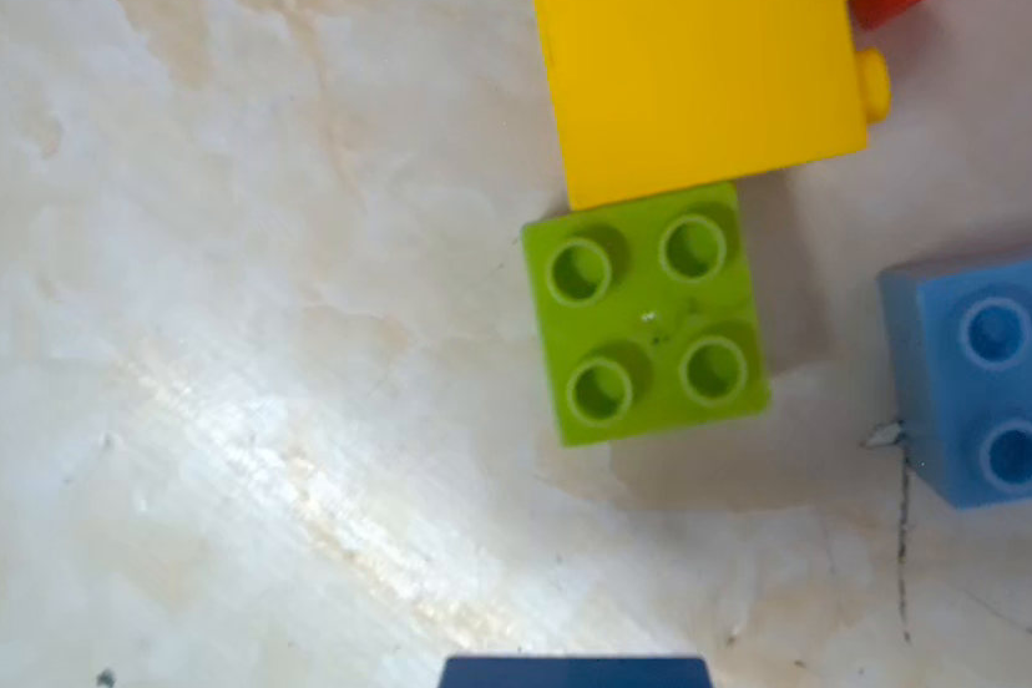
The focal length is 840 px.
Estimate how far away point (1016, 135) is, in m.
0.135
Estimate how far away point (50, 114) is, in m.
0.147
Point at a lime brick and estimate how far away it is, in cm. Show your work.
Position in the image: (645, 297)
Edges: (540, 336), (753, 296)
Size in the image = √((753 - 540)² + (336 - 296)²) = 217 px
True size ≈ 3.1 cm
Depth = focal length · true size / size in the image = 840 · 3.1 / 217 = 12.0 cm
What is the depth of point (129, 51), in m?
0.145
